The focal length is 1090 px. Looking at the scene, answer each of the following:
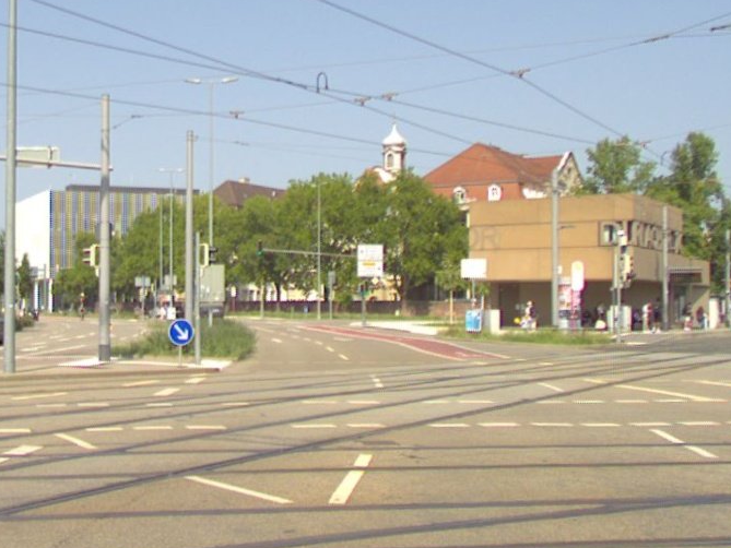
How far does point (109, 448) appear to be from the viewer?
11.0 m

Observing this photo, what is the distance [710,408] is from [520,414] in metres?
3.08

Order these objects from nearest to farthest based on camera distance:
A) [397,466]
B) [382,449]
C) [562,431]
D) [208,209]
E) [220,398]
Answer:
[397,466] → [382,449] → [562,431] → [220,398] → [208,209]

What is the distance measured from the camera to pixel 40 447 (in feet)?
35.7

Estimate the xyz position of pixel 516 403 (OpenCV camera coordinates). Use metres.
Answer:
(2.19, 1.92, 17.68)

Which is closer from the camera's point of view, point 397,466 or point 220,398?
point 397,466

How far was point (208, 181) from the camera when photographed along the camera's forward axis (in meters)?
51.9

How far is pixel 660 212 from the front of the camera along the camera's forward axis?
222 feet

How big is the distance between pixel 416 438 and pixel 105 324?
1826 cm

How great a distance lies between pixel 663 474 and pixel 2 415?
27.3ft

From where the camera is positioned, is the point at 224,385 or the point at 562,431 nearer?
the point at 562,431

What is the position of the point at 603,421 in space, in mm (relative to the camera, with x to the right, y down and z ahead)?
(2896, 1827, 14924)

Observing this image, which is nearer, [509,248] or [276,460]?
[276,460]

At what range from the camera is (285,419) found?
47.2 ft

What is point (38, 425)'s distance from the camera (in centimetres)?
1286

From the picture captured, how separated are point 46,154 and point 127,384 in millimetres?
11562

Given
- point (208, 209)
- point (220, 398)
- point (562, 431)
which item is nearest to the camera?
point (562, 431)

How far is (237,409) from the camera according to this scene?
15.5 m

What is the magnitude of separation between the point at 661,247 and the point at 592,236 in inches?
171

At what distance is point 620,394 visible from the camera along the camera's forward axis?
19.5 meters

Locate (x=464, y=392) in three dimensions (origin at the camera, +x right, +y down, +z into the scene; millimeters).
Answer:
(1593, 1966, 19572)

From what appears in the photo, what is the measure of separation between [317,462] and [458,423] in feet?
13.7

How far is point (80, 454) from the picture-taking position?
10373mm
